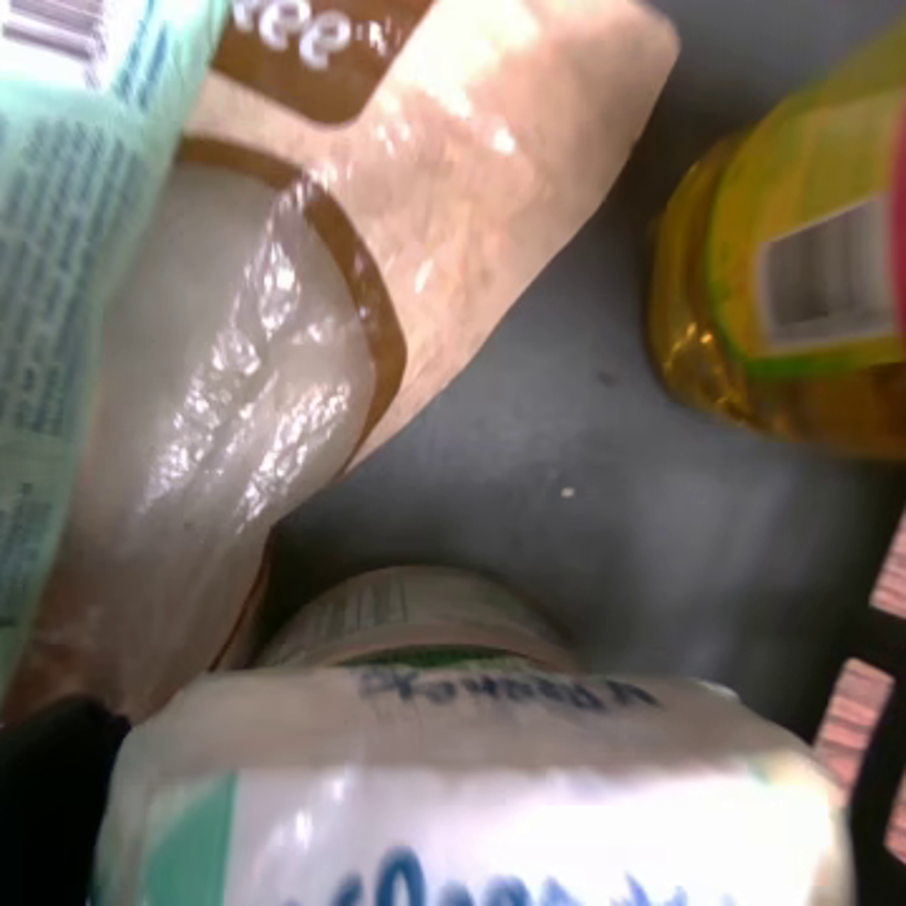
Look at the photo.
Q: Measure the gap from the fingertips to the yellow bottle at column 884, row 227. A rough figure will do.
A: 3 in away.
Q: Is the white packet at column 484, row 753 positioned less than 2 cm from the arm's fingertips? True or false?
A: False.
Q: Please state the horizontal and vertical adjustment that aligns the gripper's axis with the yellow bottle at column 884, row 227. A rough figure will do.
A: Move the gripper 2 in to the right and 2 in up.
